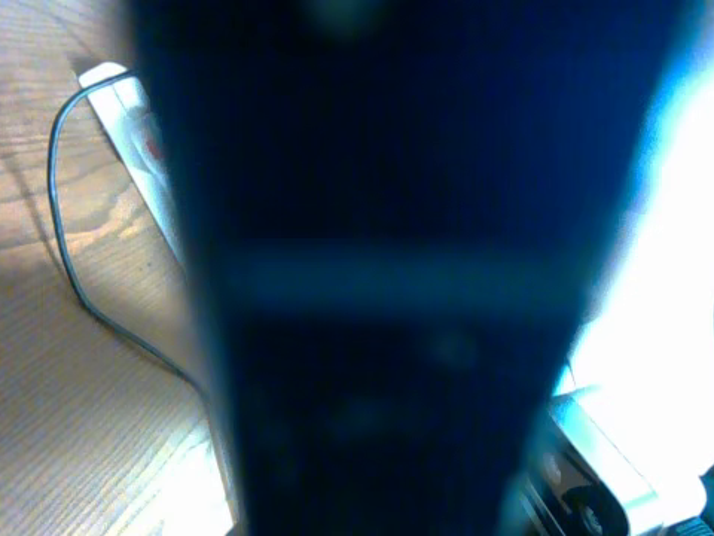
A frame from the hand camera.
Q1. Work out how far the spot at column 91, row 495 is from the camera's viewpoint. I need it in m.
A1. About 0.285 meters

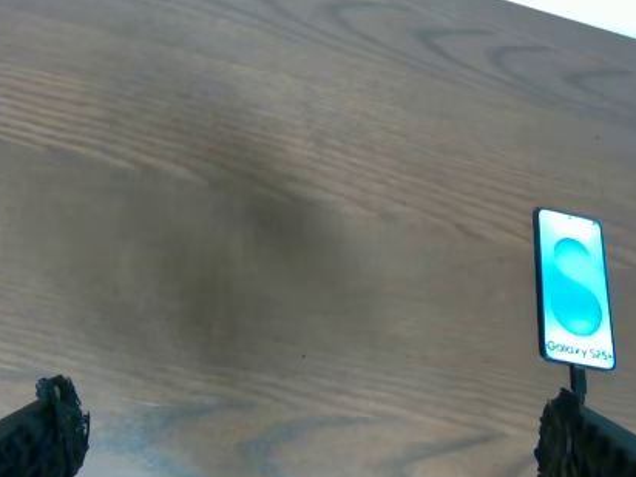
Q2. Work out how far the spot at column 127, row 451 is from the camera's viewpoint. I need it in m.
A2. About 0.350 meters

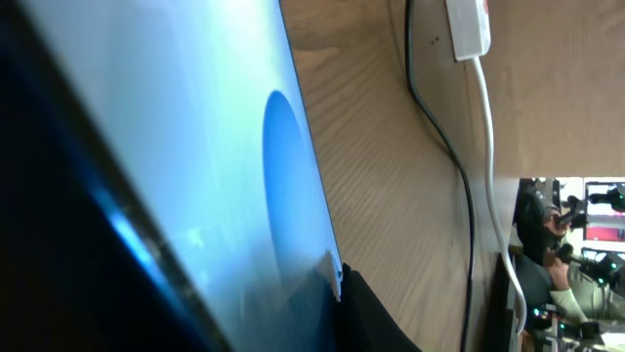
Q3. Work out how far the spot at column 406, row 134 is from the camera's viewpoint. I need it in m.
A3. About 0.214 meters

